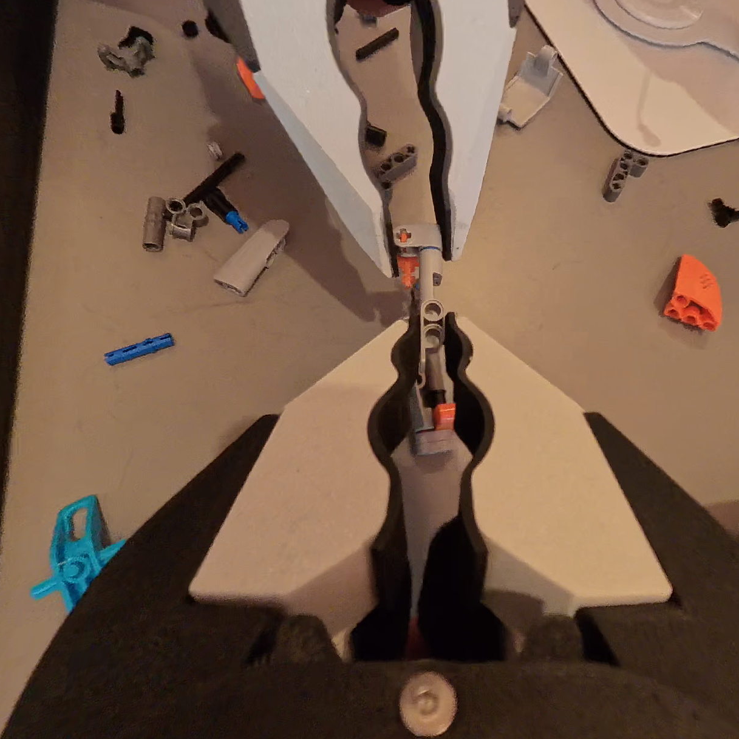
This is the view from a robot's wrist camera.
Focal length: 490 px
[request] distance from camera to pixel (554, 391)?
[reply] 0.096m
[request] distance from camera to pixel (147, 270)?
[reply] 0.220m
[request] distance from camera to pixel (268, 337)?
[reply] 0.209m
